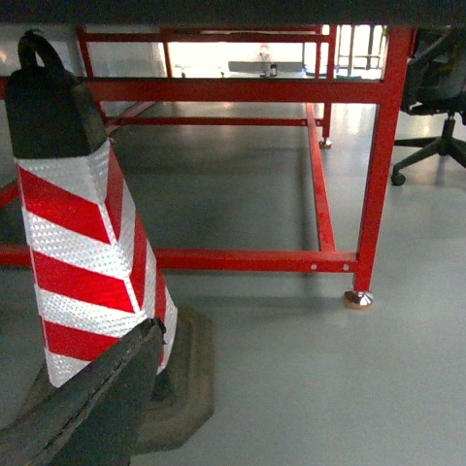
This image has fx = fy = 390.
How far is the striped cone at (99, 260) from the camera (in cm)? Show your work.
Real span ≈ 20.4 cm
Endpoints: (34, 271), (152, 252)
Apparent span = √((152 − 34)² + (271 − 252)²) = 120 px
Distance = focal length × real span / apparent span = 390 × 20.4 / 120 = 66.3 cm
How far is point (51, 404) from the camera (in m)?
0.07
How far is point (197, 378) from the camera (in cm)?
81.4
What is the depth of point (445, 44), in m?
1.44
